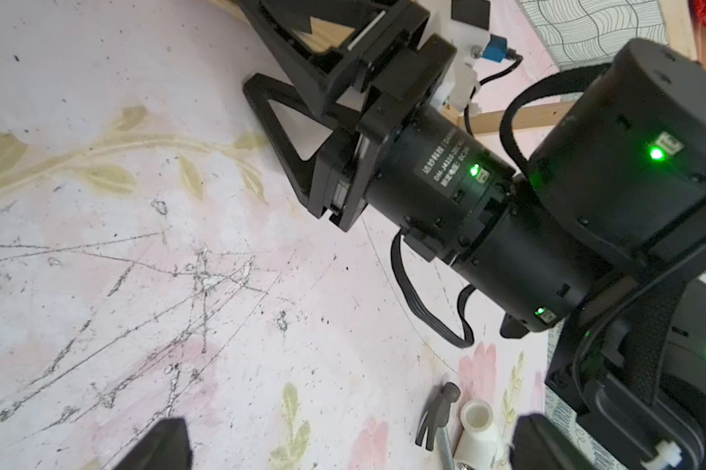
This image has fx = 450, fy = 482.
Tell me whether the jaws would still fall short of the white fitting seen at <475, 434> once pushed 10 centimetres along their axis. Answer yes or no.
Answer: Yes
Determine the left-right offset of the white fitting seen at <475, 434> from the fingertips.
Answer: Right by 12.6 centimetres
